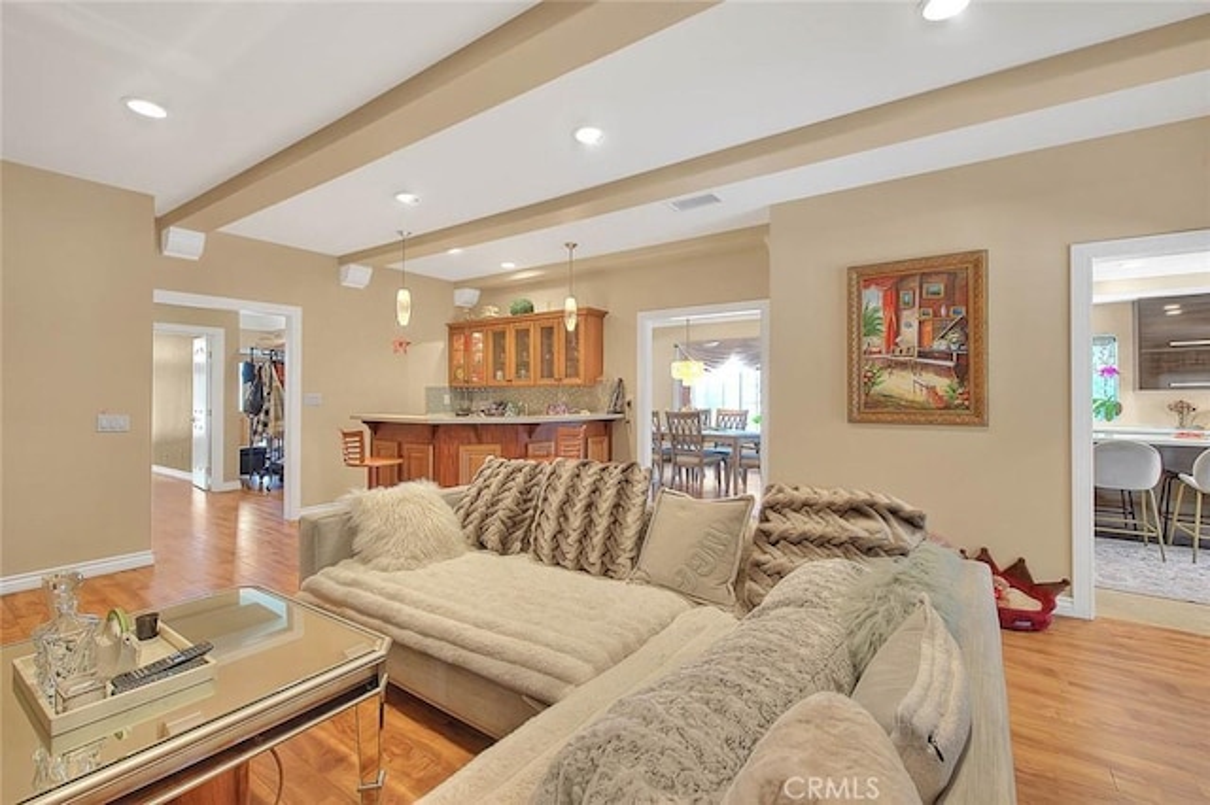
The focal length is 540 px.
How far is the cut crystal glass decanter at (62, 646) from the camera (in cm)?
132.2
